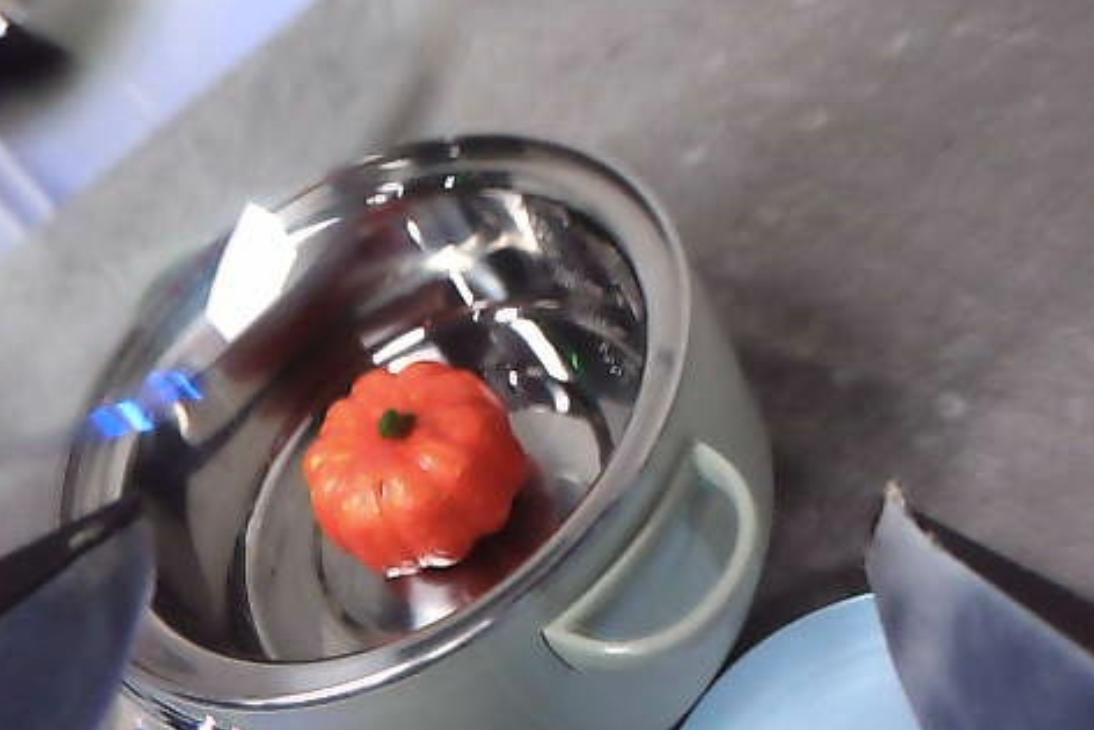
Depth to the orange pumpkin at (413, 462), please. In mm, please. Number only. 370
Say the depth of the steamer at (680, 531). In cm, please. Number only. 30.6
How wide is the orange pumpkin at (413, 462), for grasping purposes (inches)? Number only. 3.2
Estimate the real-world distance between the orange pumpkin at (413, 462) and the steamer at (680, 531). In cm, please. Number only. 10.6
